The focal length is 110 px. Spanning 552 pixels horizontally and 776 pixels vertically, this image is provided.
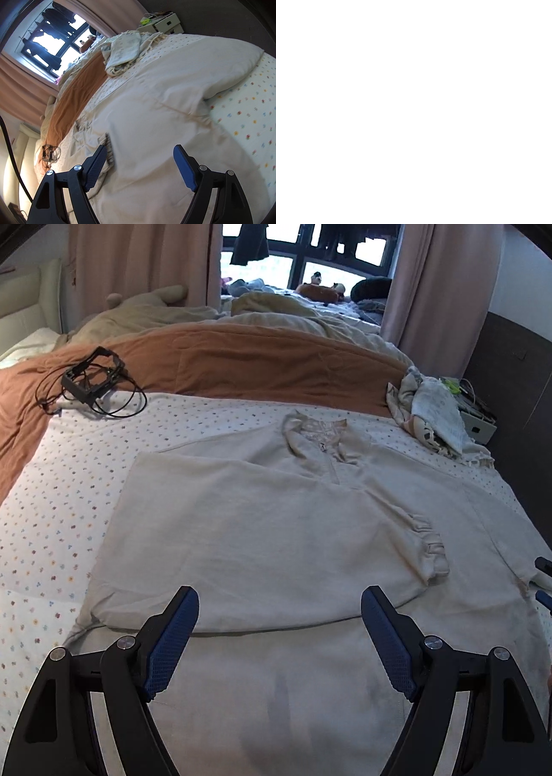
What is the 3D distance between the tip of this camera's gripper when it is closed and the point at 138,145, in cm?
9.4

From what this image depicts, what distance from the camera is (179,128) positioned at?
6.95 inches

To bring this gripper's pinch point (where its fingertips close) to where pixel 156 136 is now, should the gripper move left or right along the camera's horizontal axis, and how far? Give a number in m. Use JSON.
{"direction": "right", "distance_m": 0.032}

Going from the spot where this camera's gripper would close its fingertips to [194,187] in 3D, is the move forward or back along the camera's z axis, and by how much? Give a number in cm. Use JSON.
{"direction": "back", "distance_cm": 7.4}

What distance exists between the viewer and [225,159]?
104 millimetres

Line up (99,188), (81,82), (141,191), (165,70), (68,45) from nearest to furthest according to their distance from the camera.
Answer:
(141,191) < (99,188) < (165,70) < (81,82) < (68,45)

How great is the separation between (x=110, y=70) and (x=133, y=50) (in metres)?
0.160

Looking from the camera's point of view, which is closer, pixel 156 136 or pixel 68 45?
pixel 156 136

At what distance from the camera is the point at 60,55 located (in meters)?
1.439

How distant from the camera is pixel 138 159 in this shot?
0.671ft

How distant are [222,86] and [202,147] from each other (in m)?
0.117

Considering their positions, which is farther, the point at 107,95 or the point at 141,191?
the point at 107,95

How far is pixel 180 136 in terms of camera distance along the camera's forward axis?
0.170 metres

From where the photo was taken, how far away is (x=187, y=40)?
11.69 inches

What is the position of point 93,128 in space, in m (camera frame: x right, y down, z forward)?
(-0.181, 0.038, 0.390)

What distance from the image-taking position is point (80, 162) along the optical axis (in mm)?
346

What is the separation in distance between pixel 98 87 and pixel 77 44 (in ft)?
6.279

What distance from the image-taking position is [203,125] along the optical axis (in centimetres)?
14.5

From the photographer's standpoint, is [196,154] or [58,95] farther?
[58,95]

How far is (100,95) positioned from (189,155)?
0.471m

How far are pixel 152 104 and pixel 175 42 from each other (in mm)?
311

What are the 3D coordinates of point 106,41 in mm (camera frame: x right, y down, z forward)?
(-318, -761, 808)

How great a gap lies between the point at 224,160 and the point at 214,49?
1.010ft

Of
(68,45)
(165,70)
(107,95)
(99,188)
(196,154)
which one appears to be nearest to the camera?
(196,154)

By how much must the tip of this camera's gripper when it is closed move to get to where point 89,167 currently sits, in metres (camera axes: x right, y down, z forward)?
(-0.042, 0.003, -0.056)

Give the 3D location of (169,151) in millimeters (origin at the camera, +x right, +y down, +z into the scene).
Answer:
(51, 57, 173)

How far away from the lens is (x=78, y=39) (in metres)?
1.436
